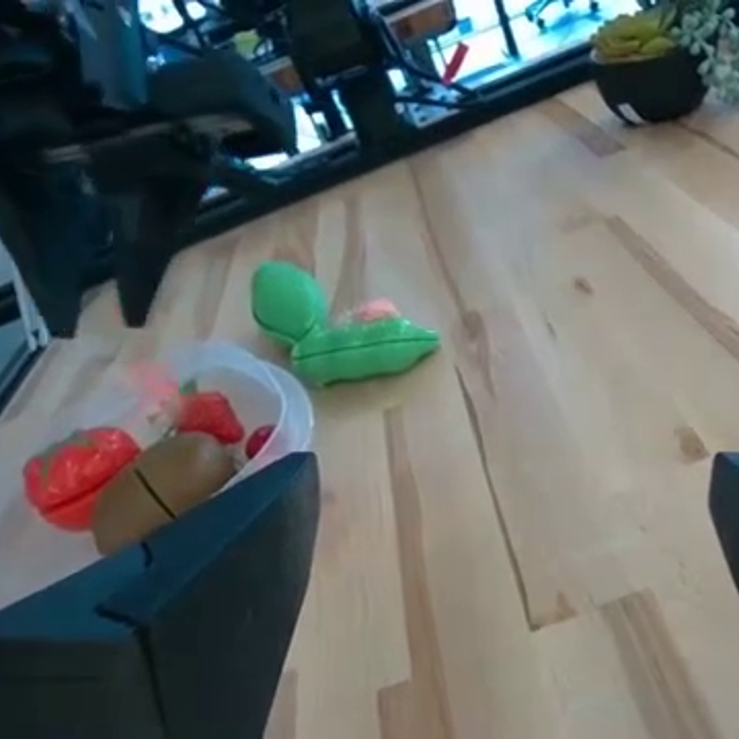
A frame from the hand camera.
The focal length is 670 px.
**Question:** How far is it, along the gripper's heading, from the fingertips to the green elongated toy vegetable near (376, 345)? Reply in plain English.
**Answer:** Measured along the approach axis, the fingertips are short of the green elongated toy vegetable near (376, 345) by 0.254 metres.

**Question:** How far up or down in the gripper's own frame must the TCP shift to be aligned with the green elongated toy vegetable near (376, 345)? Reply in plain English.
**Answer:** The gripper's vertical error to the green elongated toy vegetable near (376, 345), expressed in its own frame, is 0.061 metres down.

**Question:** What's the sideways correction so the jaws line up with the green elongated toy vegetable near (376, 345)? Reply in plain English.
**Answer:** In the left-right direction, the green elongated toy vegetable near (376, 345) is displaced from the claw by 0.063 metres left.

